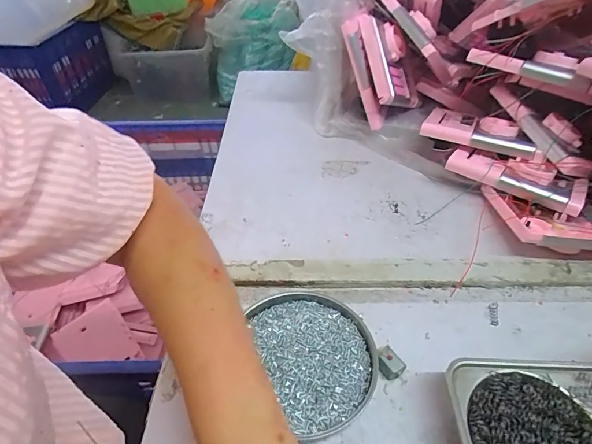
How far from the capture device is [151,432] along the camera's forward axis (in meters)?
0.326

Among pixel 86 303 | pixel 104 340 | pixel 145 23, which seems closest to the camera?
pixel 104 340

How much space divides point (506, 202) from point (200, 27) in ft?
7.009

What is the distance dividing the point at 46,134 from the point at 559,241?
0.487 metres

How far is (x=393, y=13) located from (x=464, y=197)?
30.0 centimetres

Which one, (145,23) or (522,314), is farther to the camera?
(145,23)

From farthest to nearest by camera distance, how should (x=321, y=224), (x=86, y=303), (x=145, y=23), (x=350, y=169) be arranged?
(x=145, y=23) > (x=86, y=303) > (x=350, y=169) > (x=321, y=224)

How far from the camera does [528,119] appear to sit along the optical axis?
20.51 inches

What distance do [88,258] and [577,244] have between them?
1.574ft

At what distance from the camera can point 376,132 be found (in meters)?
0.637

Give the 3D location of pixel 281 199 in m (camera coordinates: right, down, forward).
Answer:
(-0.020, -0.032, 0.539)

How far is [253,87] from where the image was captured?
0.815 metres

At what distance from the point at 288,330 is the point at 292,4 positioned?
7.006 feet

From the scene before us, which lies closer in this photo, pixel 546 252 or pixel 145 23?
pixel 546 252

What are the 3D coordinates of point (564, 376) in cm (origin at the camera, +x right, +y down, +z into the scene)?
(21.9, 12.6, 31.9)

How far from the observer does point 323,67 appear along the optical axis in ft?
2.033

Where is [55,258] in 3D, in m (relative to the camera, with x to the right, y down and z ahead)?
(-0.167, 0.025, 0.271)

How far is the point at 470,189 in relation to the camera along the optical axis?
21.05 inches

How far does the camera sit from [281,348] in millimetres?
353

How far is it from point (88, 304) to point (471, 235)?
80.8cm

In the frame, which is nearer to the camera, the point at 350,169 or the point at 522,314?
the point at 522,314

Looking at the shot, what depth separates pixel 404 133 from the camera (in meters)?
0.645

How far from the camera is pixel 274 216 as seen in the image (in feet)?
1.654
